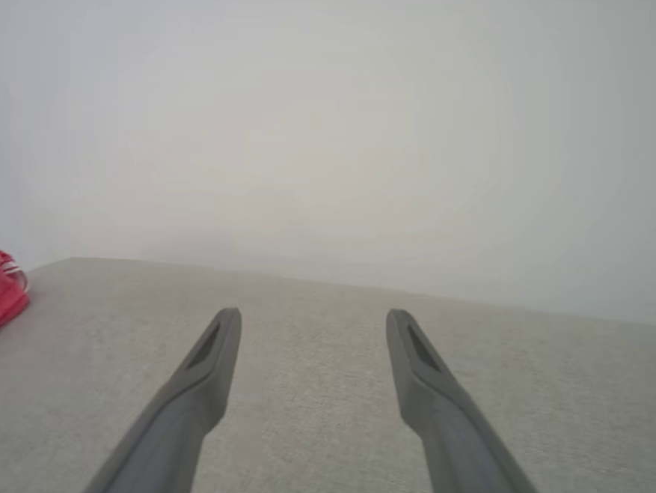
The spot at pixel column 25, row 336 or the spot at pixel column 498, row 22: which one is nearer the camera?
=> the spot at pixel column 25, row 336
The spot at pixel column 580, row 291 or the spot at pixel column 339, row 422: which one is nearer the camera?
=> the spot at pixel column 339, row 422
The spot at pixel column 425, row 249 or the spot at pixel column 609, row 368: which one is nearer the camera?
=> the spot at pixel column 609, row 368
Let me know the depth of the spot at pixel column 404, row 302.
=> roughly 36.7 cm
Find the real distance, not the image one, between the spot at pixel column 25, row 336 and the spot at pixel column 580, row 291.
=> roughly 68.5 cm
